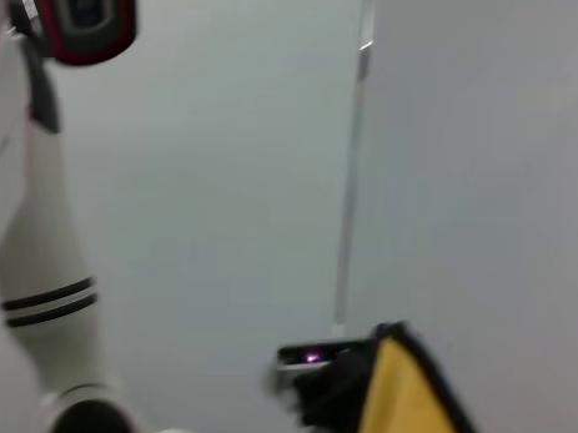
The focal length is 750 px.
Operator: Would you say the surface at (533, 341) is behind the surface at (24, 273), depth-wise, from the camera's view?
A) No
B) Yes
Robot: B
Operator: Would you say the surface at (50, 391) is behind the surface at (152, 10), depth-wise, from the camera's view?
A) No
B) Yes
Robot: A
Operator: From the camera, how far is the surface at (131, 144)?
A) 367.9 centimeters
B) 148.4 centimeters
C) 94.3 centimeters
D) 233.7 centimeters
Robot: C
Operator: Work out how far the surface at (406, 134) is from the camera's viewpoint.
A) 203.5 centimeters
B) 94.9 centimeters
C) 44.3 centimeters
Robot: B
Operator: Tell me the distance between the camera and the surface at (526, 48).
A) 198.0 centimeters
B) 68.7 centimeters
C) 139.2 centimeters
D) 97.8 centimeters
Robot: D
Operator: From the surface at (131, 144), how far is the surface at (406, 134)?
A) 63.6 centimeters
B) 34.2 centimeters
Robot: B
